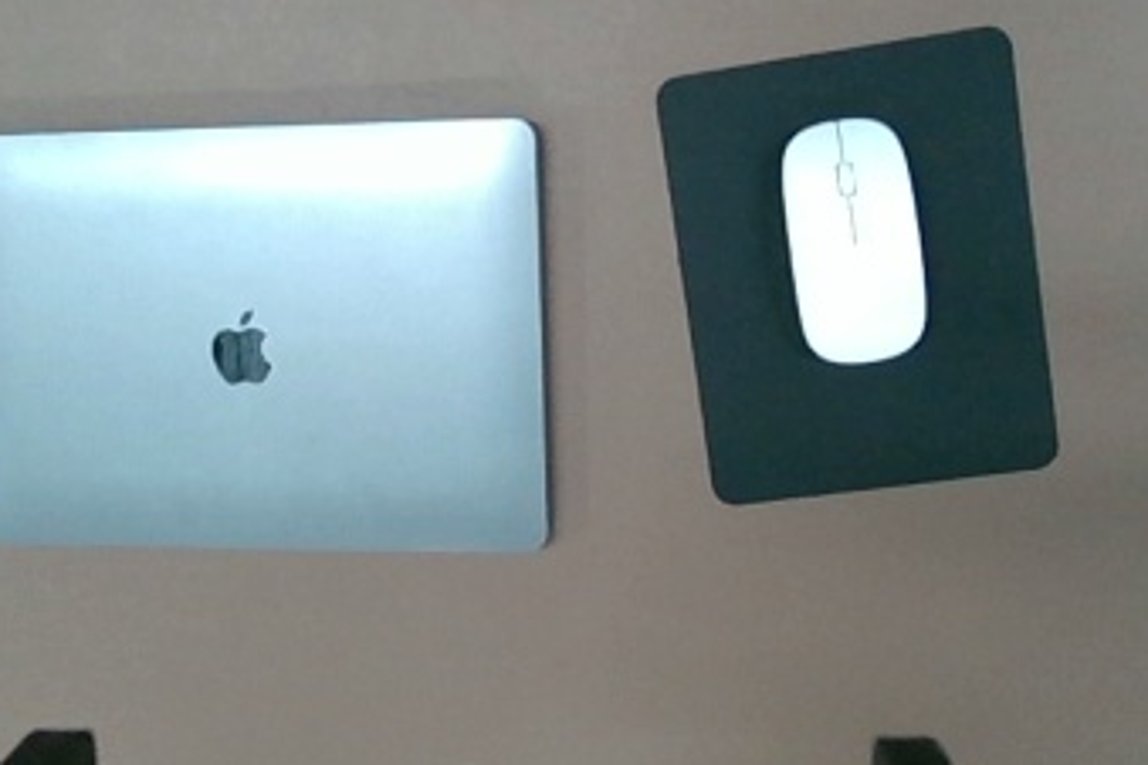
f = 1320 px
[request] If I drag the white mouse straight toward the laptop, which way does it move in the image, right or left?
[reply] left
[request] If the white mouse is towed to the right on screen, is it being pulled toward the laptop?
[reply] no
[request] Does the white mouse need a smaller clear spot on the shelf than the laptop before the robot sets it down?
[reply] yes
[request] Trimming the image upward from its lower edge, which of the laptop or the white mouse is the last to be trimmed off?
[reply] the white mouse
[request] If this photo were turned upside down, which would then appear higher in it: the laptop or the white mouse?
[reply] the laptop
